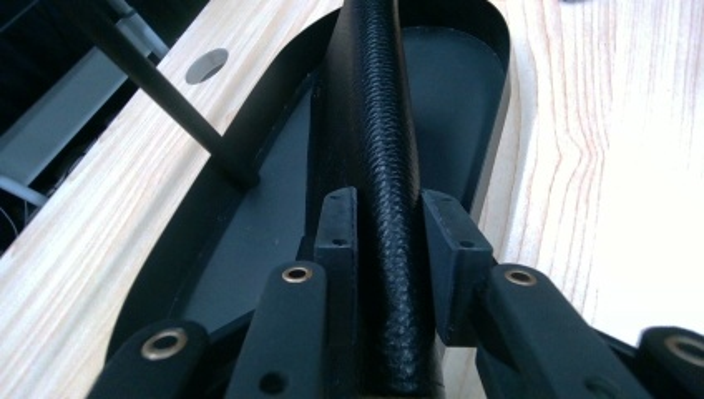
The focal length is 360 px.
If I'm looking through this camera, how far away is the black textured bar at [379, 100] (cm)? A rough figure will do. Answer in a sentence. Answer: From where the picture was taken, the black textured bar at [379, 100] is about 13 cm away.
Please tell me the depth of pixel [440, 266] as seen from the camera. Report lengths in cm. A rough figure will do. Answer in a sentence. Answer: Looking through the camera, pixel [440, 266] is about 8 cm away.
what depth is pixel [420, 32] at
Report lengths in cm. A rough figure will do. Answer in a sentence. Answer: In this image, the depth of pixel [420, 32] is roughly 25 cm.
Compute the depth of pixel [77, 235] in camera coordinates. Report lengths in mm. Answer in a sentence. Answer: Pixel [77, 235] is at a depth of 278 mm.
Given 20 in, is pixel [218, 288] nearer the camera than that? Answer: yes
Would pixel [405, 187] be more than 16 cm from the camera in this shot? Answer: no
